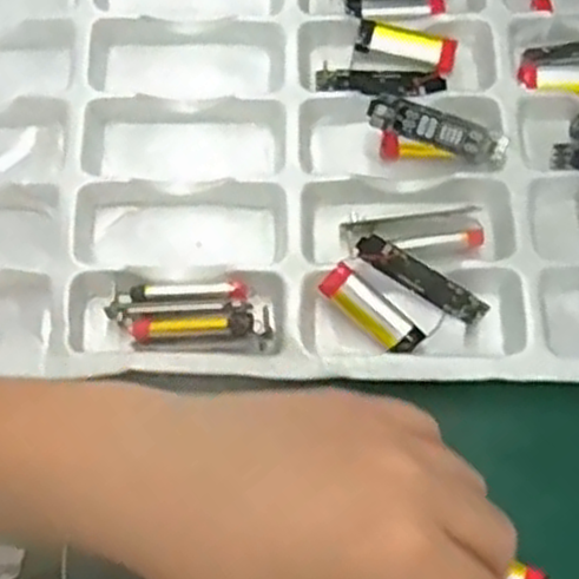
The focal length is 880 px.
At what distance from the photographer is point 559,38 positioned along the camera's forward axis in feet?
1.624

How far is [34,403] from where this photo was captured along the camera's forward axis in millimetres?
302

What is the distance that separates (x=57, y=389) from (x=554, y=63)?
12.91 inches

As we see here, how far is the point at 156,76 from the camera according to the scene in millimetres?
491

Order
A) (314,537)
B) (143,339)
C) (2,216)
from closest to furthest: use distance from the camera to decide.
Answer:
(314,537)
(143,339)
(2,216)

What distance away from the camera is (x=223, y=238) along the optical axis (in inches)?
17.67

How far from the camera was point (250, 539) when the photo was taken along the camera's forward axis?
0.250m

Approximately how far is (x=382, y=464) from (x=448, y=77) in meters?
0.272

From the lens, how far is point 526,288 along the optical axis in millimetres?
417

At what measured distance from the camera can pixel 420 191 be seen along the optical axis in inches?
17.71

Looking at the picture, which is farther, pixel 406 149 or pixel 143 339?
pixel 406 149

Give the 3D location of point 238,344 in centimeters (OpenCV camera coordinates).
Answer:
(-2.4, 2.6, 40.7)

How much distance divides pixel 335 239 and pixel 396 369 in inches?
3.14

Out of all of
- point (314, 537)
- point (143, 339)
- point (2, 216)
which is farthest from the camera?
point (2, 216)

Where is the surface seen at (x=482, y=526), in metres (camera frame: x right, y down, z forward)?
(0.064, 0.078, 0.289)

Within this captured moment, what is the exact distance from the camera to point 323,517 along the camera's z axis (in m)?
0.254

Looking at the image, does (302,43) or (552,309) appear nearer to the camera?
(552,309)

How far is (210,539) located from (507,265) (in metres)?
0.230

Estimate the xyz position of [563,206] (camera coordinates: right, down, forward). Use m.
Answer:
(0.139, -0.042, 0.452)

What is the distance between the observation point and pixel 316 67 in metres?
0.479

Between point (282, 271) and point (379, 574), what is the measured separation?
192mm

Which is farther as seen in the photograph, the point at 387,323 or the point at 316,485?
the point at 387,323
